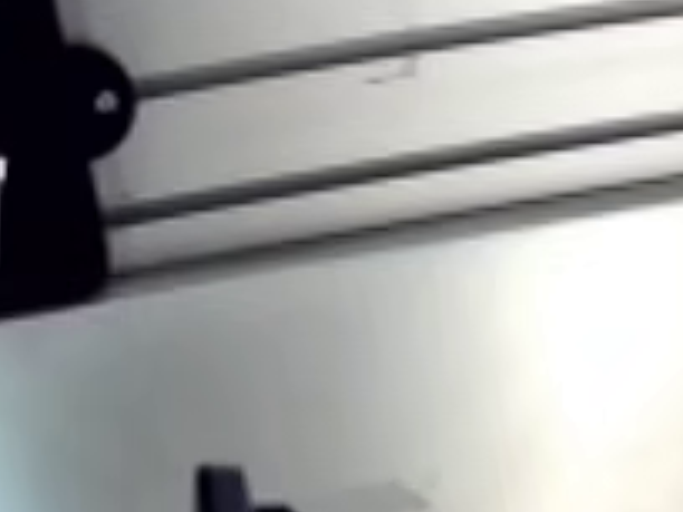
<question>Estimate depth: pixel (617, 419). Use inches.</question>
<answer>22.3 in</answer>
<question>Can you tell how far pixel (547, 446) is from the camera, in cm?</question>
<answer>56.6 cm</answer>
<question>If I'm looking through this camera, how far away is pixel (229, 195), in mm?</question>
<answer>522 mm</answer>
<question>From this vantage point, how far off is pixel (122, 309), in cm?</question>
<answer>51.5 cm</answer>
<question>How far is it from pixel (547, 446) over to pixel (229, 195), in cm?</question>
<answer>18.1 cm</answer>
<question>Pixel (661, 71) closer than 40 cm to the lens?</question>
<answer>no</answer>
